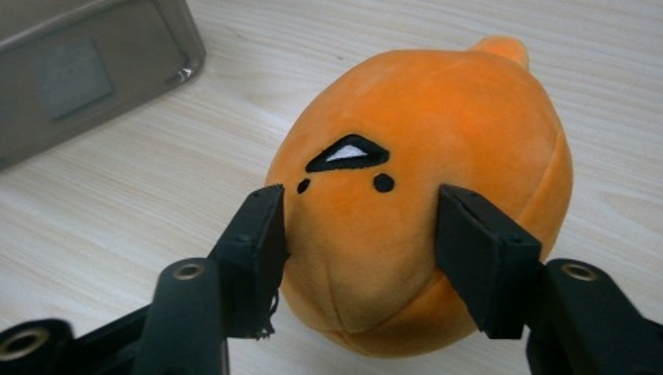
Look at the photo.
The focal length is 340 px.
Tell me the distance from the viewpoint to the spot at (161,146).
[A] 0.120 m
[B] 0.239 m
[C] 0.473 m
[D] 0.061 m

[B]

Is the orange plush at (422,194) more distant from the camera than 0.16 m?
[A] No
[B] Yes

[A]

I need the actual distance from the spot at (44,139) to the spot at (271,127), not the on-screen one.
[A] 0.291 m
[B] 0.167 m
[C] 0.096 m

[B]

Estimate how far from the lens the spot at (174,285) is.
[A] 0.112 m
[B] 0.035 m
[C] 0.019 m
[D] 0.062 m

[D]

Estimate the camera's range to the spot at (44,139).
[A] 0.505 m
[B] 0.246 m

[B]

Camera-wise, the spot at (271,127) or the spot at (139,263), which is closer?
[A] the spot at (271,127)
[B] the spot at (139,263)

[B]

